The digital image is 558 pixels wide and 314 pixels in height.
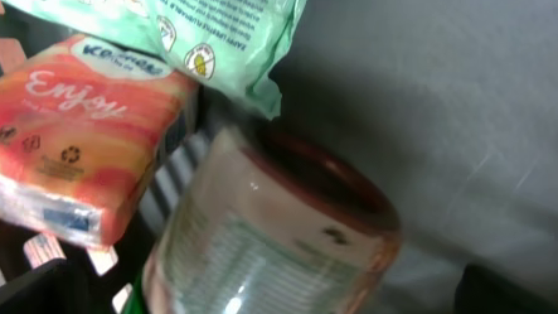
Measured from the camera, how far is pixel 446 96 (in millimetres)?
157

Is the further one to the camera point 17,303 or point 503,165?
point 503,165

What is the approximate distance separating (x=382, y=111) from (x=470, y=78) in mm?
34

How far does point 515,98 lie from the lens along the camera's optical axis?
0.154m

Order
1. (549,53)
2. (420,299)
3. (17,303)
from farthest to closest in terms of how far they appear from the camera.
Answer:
(420,299), (549,53), (17,303)

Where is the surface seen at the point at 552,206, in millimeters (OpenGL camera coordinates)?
(106, -19, -161)

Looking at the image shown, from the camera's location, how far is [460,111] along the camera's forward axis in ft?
0.518

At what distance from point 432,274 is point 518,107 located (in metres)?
0.074

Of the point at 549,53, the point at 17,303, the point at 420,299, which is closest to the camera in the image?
the point at 17,303

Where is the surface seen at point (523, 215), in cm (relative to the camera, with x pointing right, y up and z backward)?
(9.6, -2.3, -16.3)

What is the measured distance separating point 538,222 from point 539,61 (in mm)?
62

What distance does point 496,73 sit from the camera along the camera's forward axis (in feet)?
0.502

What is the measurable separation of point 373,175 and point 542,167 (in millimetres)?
63

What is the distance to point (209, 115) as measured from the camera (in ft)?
0.529

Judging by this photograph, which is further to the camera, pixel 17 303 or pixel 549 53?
pixel 549 53

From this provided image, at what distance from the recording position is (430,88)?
15.8 centimetres

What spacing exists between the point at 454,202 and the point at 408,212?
0.018 metres

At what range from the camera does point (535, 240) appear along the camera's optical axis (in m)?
0.165

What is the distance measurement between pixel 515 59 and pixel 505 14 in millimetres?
17

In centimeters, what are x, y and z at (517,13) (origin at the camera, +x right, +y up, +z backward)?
(8.7, 5.2, -14.8)

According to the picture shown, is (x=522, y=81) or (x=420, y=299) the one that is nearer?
(x=522, y=81)

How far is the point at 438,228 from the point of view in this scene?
16.9 cm

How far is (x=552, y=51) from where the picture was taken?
149mm
